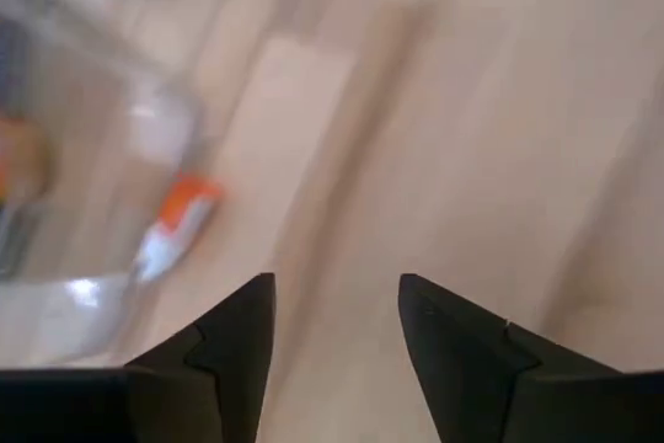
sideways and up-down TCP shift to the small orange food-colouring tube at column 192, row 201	left 58 mm / up 6 mm
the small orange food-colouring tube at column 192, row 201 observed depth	172 mm
